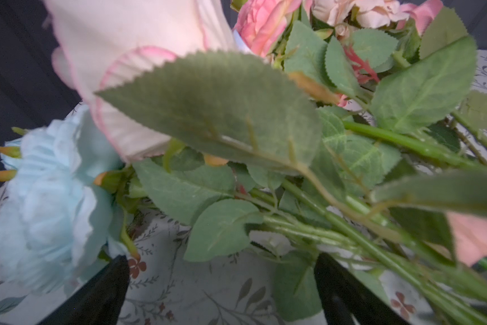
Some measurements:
If the gripper moved a little to the right in this view, would it get closer to the stem at 432,152? Answer: yes
Using screen coordinates where y increases downward, is the dy needed to move a cursor from the pale blue bloom at 53,222 to the stem at 432,152 positive or negative? Answer: negative
From the camera's view, does the pale blue bloom at 53,222 add to the count of things on the gripper's right side? Answer: no
If grasping right here misses the pale blue bloom at 53,222, was the gripper too far to the left or right in the camera view? Answer: right
